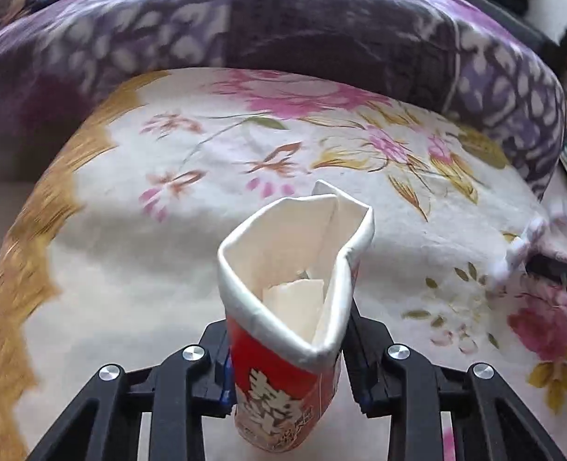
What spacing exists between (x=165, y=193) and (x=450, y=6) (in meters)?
0.510

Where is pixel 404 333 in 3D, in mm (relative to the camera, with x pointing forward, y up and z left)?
(146, -59, -69)

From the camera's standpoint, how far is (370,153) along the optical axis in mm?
205

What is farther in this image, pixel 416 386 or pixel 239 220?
pixel 239 220

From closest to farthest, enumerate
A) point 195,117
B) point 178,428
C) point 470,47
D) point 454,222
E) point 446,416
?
point 178,428
point 446,416
point 454,222
point 195,117
point 470,47

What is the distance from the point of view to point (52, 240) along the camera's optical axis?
15.6 cm

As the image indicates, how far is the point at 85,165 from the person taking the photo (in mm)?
185

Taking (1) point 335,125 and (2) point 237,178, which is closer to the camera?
(2) point 237,178

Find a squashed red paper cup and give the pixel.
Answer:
(288, 316)

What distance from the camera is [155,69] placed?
0.272 meters

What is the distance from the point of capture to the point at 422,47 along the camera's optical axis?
9.78 inches

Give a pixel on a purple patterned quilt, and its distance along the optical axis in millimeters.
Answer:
[302,23], 242 millimeters

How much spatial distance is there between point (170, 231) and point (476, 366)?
0.161 m

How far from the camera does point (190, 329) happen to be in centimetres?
13.9

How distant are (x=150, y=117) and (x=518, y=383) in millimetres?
356

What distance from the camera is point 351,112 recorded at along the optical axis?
0.773 feet

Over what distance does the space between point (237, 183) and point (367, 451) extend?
0.569ft

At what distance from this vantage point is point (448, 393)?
0.059 metres

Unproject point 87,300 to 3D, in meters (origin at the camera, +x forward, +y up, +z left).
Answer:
(0.140, -0.042, 0.119)

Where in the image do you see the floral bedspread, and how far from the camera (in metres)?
[208, 199], 0.168 metres
